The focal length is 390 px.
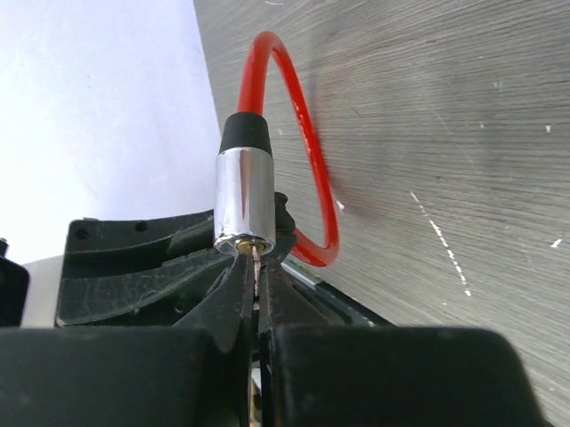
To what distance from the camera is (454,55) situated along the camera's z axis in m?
0.221

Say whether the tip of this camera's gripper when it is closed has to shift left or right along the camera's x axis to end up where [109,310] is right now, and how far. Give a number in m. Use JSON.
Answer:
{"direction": "left", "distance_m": 0.075}

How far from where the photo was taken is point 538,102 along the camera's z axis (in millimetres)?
189

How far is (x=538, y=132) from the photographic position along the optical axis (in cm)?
19.3

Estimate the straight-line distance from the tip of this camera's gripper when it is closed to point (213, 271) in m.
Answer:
0.048

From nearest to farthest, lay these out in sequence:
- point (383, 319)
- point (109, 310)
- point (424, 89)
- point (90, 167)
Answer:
point (109, 310) → point (424, 89) → point (383, 319) → point (90, 167)

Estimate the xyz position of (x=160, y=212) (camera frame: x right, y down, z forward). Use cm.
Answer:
(-22.4, -0.2, 68.3)

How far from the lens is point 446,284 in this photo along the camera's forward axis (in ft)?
0.899

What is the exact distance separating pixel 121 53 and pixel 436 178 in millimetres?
553

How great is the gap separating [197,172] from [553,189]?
58.9 cm

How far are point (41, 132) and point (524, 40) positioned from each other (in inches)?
24.53

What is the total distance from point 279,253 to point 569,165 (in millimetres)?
141

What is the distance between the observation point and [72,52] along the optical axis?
0.572m

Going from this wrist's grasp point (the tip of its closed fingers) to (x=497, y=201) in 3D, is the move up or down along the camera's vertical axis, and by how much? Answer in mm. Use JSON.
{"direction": "up", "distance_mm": 27}

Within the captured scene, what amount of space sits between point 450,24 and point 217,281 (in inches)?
7.47

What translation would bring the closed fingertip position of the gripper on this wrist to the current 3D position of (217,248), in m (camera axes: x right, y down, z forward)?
(-0.016, -0.006, 0.002)

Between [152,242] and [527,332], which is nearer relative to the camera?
[152,242]

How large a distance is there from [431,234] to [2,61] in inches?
24.34

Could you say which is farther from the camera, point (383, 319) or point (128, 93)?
point (128, 93)

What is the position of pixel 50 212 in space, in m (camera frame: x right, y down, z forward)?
(-0.379, -0.002, 0.599)

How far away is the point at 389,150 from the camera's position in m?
0.288

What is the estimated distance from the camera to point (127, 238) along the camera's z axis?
20.4 cm

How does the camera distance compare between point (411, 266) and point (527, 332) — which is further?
point (411, 266)

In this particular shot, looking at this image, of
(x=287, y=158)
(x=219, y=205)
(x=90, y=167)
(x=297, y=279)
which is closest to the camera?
(x=219, y=205)

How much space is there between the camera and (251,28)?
0.427 m

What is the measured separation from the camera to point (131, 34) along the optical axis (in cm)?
60.6

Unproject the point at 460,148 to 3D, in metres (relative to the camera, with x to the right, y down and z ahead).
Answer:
(0.104, -0.039, 0.235)
